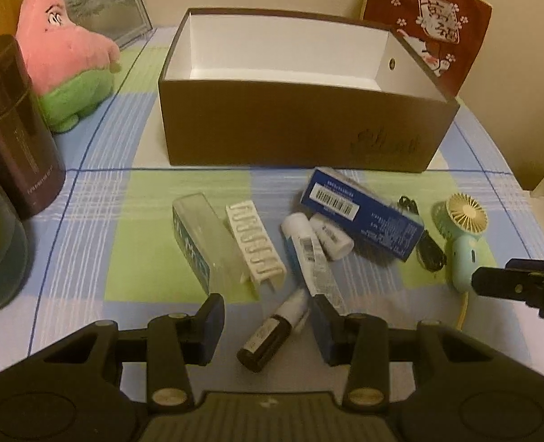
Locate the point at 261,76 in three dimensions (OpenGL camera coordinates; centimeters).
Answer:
(-1.8, 24.6, -53.6)

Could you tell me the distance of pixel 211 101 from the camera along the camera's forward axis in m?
0.32

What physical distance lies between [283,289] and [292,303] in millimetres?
27

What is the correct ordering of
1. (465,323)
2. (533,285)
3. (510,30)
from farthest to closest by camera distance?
(510,30) > (465,323) > (533,285)

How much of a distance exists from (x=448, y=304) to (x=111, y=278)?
34.9 cm

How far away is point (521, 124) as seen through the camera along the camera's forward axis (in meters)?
0.97

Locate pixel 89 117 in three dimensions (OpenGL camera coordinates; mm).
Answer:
(-275, 156, -436)

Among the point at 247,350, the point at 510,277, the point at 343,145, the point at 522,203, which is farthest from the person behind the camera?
the point at 522,203

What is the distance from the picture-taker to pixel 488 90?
2.803 ft

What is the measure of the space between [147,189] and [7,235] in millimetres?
173

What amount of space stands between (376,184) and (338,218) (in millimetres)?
126

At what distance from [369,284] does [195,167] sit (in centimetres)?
24.2

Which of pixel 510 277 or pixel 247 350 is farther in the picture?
pixel 247 350

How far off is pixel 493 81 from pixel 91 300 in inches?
45.50

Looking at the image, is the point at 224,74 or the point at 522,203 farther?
the point at 224,74

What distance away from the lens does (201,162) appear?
0.39m

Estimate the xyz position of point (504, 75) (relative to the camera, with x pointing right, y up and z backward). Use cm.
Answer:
(74.2, 46.2, -80.2)

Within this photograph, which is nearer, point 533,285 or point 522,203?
point 533,285

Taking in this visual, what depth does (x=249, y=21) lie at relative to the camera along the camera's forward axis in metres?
0.47

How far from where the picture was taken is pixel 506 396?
0.166 ft

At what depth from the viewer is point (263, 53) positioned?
521 millimetres

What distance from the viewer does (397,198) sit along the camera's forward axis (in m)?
0.40

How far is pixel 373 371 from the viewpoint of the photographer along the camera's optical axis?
7.0 cm
